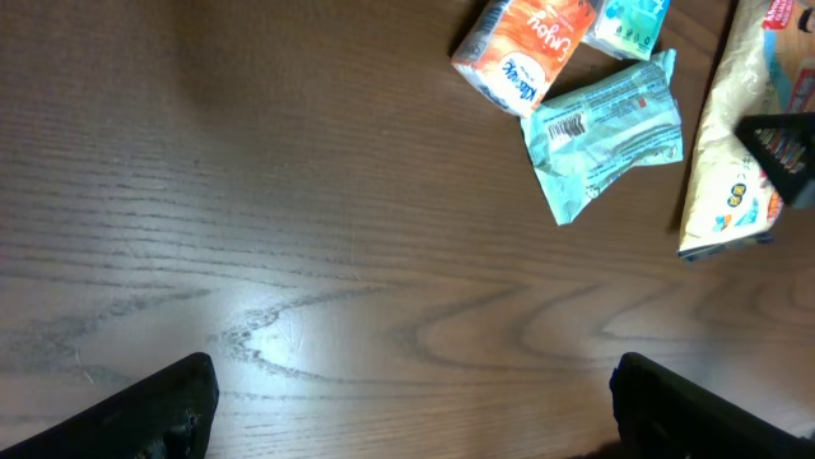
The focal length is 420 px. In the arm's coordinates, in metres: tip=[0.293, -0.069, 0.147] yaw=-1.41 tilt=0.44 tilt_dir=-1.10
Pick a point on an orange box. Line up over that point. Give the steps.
Orange box: pixel (522, 42)
Spot straight below the gripper: (294, 207)
Offset right in the picture ≈ 0.119 m
Offset up in the picture ≈ 0.087 m
Picture right, in the arm's axes = (cos(yaw), sin(yaw)) = (cos(-1.41), sin(-1.41)) = (0.160, -0.987)
Picture up, in the arm's axes = (-sin(yaw), cos(yaw)) = (0.987, 0.160)
Move = offset right × picture right + offset up × picture up = 0.119 × (0.160, -0.987) + 0.087 × (0.987, 0.160) = (0.105, -0.104) m
Goal = tip + move = (0.293, -0.069) + (0.105, -0.104) = (0.398, -0.173) m
Length of the move = √(0.105² + (-0.104)²) = 0.148 m
Already lined up (within 0.02 m)? 0.148 ≥ 0.02, so no
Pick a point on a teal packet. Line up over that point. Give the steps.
Teal packet: pixel (601, 131)
Spot straight below the gripper: (294, 207)
Offset right in the picture ≈ 0.188 m
Offset up in the picture ≈ 0.038 m
Picture right, in the arm's axes = (cos(yaw), sin(yaw)) = (cos(-1.41), sin(-1.41)) = (0.160, -0.987)
Picture up, in the arm's axes = (-sin(yaw), cos(yaw)) = (0.987, 0.160)
Move = offset right × picture right + offset up × picture up = 0.188 × (0.160, -0.987) + 0.038 × (0.987, 0.160) = (0.068, -0.179) m
Goal = tip + move = (0.293, -0.069) + (0.068, -0.179) = (0.361, -0.248) m
Length of the move = √(0.068² + (-0.179)²) = 0.191 m
Already lined up (within 0.02 m)? 0.191 ≥ 0.02, so no
